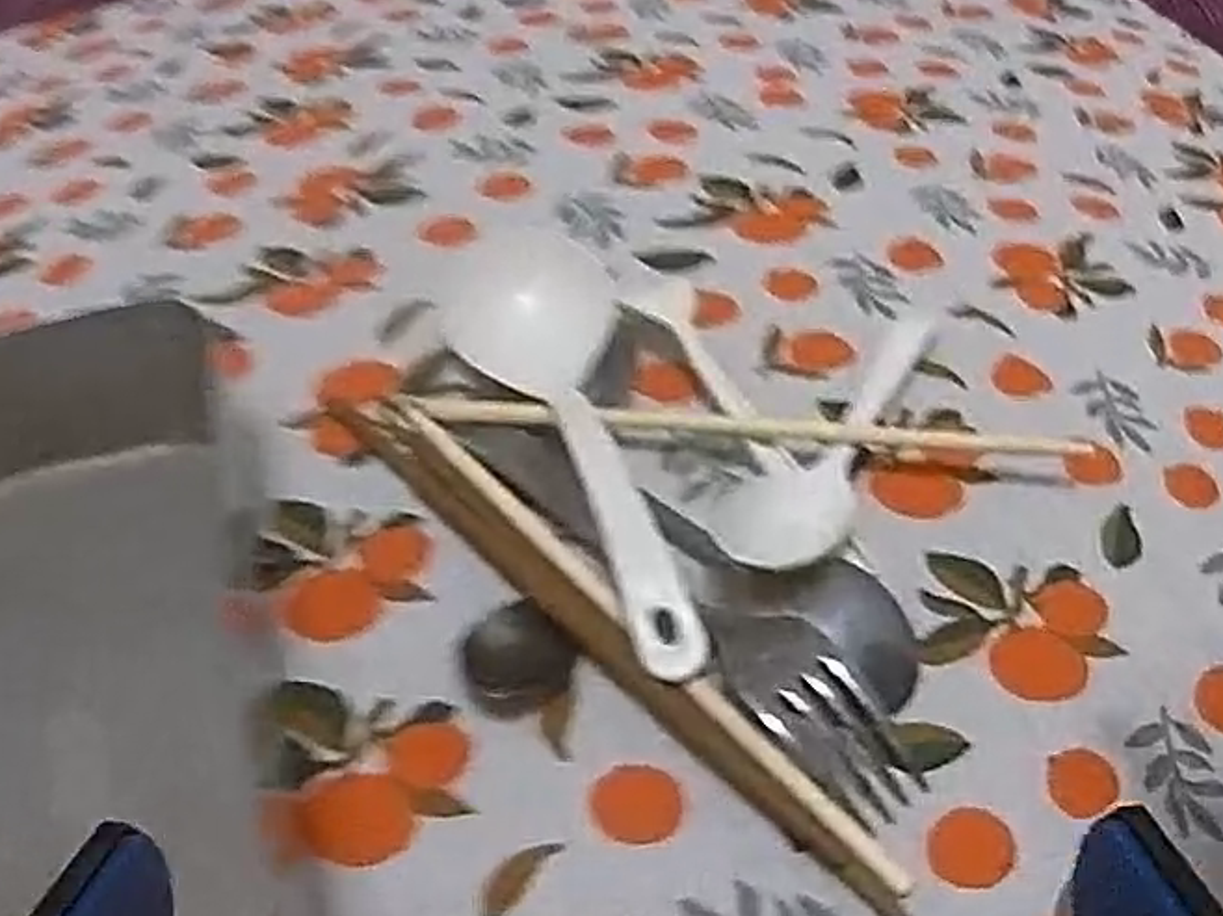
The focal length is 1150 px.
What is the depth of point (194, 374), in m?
0.313
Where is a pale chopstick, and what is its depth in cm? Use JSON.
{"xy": [435, 405], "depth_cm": 33.3}
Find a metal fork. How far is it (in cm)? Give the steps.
Location: (787, 673)
Opposite edges: (742, 612), (891, 816)
Apparent size = sqrt((891 - 742)^2 + (816 - 612)^2) = 253 px
Actual size ≈ 6.0 cm
Depth = focal length * actual size / apparent size = 1150 * 6.0 / 253 = 27.3 cm
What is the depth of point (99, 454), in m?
0.329
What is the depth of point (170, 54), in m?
0.559
